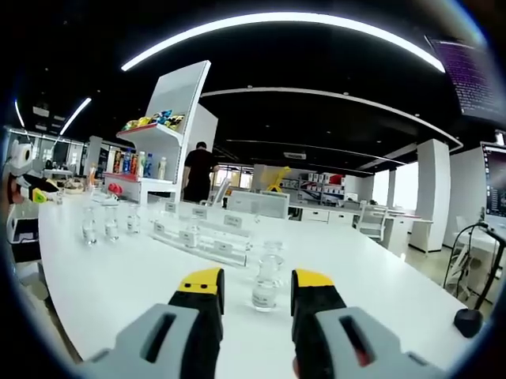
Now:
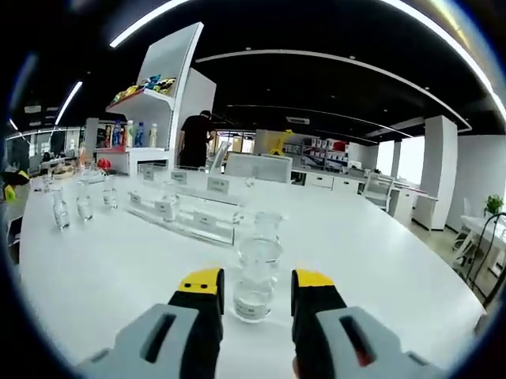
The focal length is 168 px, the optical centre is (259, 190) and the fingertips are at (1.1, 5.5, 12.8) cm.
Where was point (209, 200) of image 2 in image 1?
[225, 232]
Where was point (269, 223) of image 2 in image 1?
[274, 249]
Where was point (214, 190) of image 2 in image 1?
[230, 225]
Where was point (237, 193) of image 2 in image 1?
[248, 228]
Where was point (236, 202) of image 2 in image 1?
[248, 235]
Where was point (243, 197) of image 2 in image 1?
[253, 231]
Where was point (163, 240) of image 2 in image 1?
[188, 261]
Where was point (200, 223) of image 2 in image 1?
[219, 250]
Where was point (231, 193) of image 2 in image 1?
[243, 227]
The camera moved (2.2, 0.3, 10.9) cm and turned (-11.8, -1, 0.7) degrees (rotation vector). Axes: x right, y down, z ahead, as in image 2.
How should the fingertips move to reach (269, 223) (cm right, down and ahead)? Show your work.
Match in image 1: (274, 249)
Lens distortion: too large to triangulate
Depth by eye: about 21.0 cm
Right of the camera: about 1.3 cm
Down from the camera: about 4.3 cm
From the fingertips = (right, down, depth) - fingertips = (1.3, 4.3, 21.0) - (1.1, 5.5, 12.8) = (0.2, -1.2, 8.2) cm
Would closing now pinch that exact spot? no
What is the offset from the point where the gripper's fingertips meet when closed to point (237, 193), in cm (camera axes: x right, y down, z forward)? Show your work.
Match in image 1: (248, 228)
Lens distortion: small
Without the rotation = (248, 228) rotated by (11.8, 1, -0.7) degrees = (251, 193)
Disparity in x = 251 - 237 = 14 px
Pixels from centre = 251 - 259 = -8 px
Depth = (focal length * move right - pixels from centre * move ahead) / disparity = (168 * 2.2 - (-8) * 10.9) / 14 = (369.6 - (-87.2)) / 14 = 456.8 / 14 = 32.6 cm
Right of the camera = (x - centre x) * depth / focal length = (237 - 259) * 32.6 / 168 = -4.3 cm
Down from the camera = (y - centre y) * depth / focal length = (193 - 190) * 32.6 / 168 = 0.6 cm
From the fingertips = (right, down, depth) - fingertips = (-4.3, 0.6, 32.6) - (1.1, 5.5, 12.8) = (-5.4, -4.9, 19.8) cm
Would closing now pinch that exact spot? no
